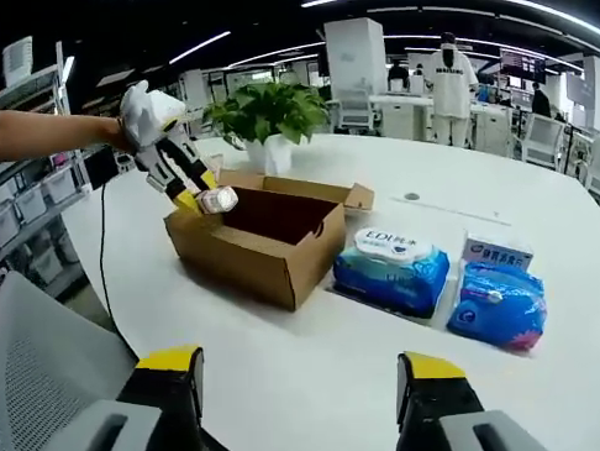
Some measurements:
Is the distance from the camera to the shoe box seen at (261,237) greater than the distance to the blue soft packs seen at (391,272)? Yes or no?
yes
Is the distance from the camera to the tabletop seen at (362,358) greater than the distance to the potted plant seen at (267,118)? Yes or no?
no
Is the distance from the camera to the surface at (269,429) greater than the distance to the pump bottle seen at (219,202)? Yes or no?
no
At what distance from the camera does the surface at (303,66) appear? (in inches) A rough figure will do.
It's about 205 inches away.
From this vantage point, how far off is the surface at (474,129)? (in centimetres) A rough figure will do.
Approximately 242 centimetres.
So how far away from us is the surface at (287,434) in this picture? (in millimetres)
It's 195 millimetres away.
